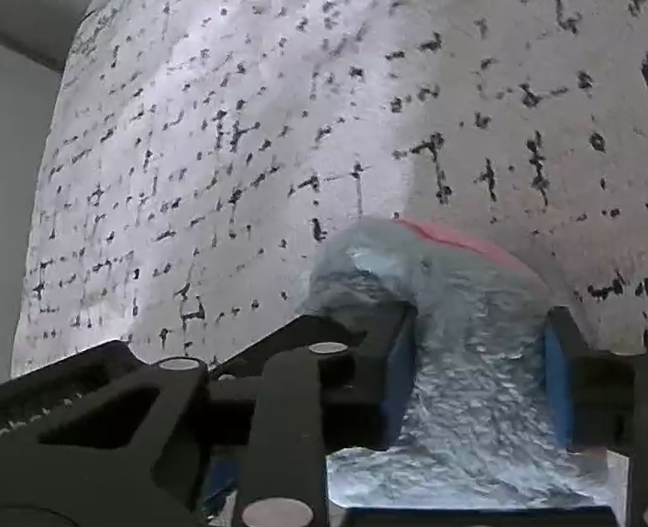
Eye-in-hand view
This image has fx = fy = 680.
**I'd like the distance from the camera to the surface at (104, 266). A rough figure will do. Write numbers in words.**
nineteen inches

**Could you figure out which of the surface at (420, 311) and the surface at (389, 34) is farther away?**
the surface at (389, 34)

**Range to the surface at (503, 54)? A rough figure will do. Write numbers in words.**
nine inches

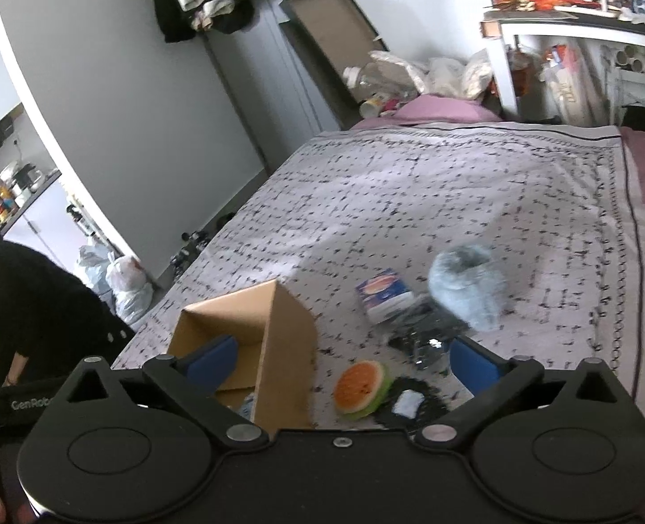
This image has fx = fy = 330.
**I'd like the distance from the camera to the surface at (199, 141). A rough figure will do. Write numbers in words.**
sixty inches

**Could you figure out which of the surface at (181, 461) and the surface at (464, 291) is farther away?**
the surface at (464, 291)

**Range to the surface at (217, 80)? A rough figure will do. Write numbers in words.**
fifty-nine inches

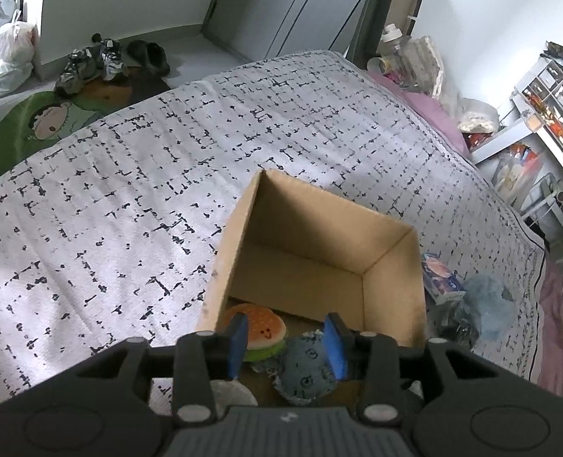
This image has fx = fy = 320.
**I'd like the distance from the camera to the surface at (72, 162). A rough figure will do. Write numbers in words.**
eleven inches

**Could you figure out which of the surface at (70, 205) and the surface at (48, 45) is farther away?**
the surface at (48, 45)

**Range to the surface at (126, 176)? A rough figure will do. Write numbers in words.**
twelve inches

